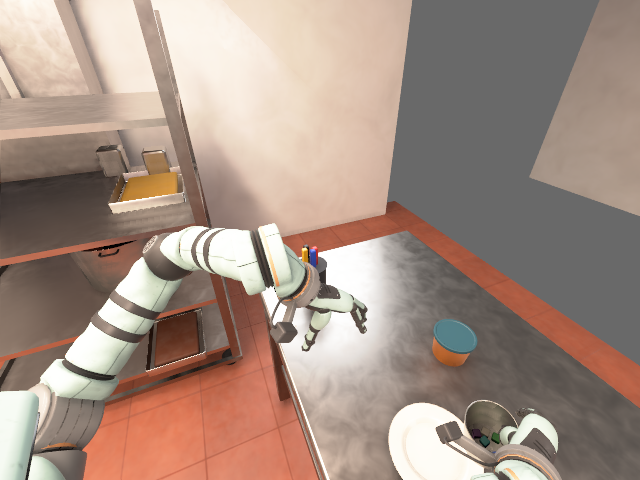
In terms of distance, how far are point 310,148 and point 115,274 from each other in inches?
68.52

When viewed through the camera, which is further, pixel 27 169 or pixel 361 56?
pixel 361 56

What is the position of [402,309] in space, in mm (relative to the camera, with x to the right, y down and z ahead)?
(261, 220, 921)

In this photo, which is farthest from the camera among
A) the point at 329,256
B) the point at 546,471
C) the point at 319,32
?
the point at 319,32

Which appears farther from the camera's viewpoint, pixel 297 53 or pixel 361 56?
pixel 361 56

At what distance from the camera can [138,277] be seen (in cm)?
49.9

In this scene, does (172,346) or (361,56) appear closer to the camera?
(172,346)

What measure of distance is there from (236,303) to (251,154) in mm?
1184

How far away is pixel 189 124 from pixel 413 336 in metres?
2.061

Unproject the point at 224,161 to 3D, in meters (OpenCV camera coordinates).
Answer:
(-0.758, -0.623, 2.308)

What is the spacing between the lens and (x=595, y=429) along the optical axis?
62.5 centimetres

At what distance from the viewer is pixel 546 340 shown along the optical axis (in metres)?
0.817

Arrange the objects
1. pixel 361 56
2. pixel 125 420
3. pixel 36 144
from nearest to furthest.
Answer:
pixel 125 420 < pixel 36 144 < pixel 361 56

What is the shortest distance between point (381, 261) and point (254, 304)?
1.275m

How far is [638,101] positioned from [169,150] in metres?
4.518

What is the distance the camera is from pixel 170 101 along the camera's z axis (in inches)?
37.14

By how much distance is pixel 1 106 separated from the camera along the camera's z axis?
1.212m

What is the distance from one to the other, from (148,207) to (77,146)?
32.73 inches

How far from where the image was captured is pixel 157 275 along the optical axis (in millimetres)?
522

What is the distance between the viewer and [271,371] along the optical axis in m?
1.669

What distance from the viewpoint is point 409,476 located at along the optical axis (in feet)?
1.791

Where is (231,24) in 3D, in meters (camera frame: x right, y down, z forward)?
(-0.577, -1.405, 1.896)

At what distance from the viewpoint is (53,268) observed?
1.619 m
